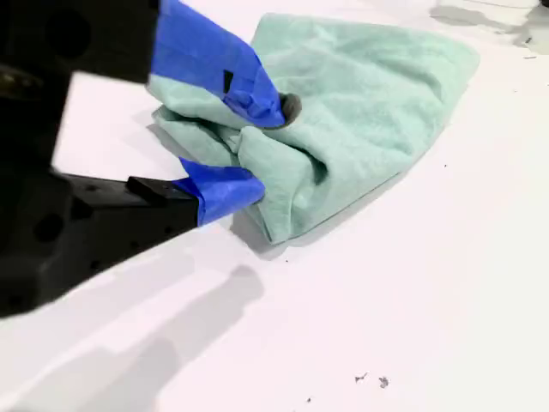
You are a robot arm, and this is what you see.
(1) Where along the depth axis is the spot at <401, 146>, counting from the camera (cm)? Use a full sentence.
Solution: From where the picture was taken, the spot at <401, 146> is about 12.0 centimetres away.
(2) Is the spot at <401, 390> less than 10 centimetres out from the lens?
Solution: yes
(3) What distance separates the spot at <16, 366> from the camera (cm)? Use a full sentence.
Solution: From the lens, the spot at <16, 366> is about 10.0 centimetres away.
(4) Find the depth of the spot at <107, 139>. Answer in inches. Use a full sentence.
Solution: The camera sees the spot at <107, 139> at a depth of 6.6 inches.
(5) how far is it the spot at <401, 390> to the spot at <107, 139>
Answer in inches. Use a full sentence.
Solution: As the crow flies, the spot at <401, 390> to the spot at <107, 139> is 6.5 inches.
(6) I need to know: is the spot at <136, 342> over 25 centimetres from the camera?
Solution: no
